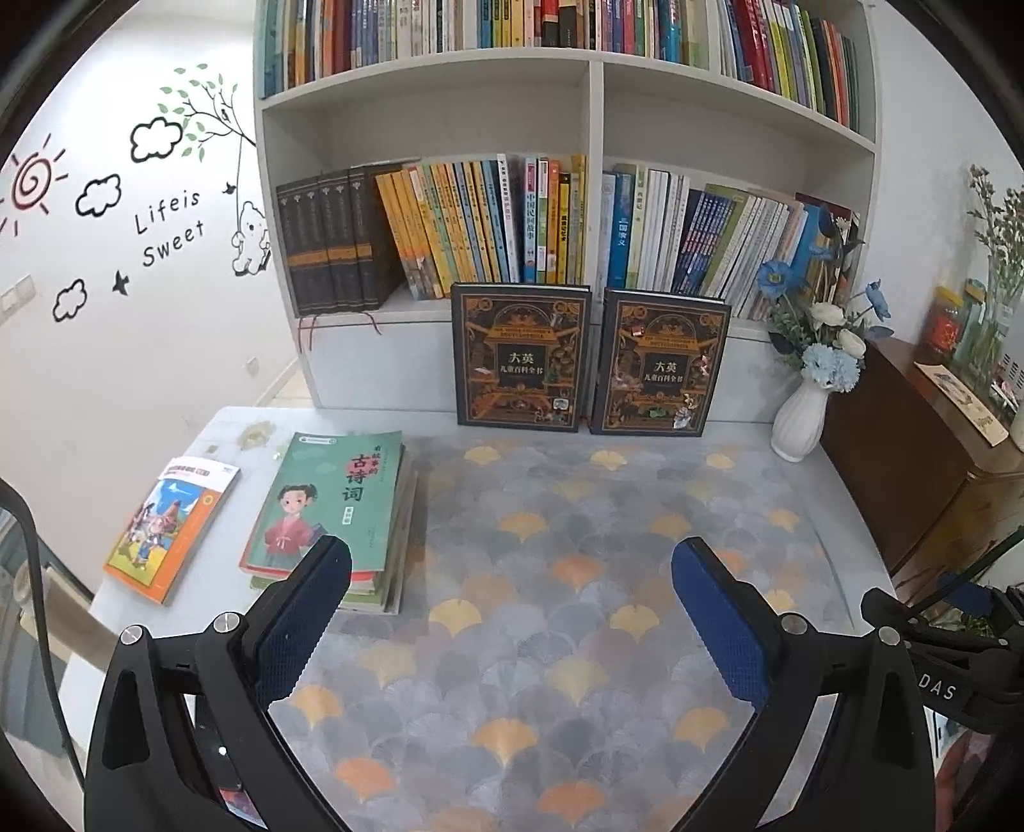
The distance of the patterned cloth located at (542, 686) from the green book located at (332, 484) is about 33.4 centimeters.
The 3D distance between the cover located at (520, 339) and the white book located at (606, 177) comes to 27.3 centimeters.
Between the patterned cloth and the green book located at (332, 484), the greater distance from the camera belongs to the green book.
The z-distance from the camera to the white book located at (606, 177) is 46.3 centimeters.
